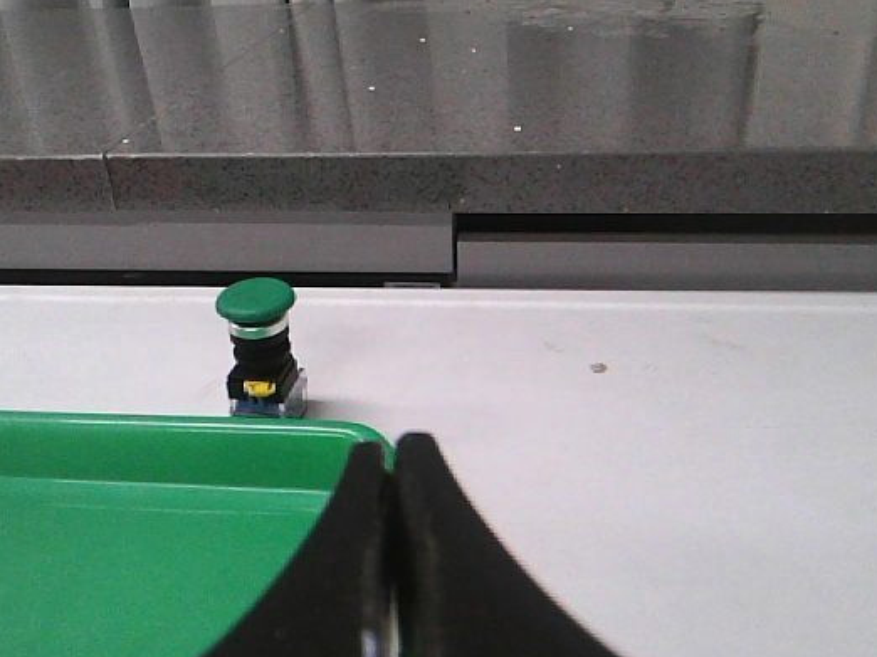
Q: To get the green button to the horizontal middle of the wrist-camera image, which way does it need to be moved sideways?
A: Right.
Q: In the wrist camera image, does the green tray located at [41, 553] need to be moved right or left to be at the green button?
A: Right.
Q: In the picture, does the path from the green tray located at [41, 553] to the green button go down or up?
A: Up.
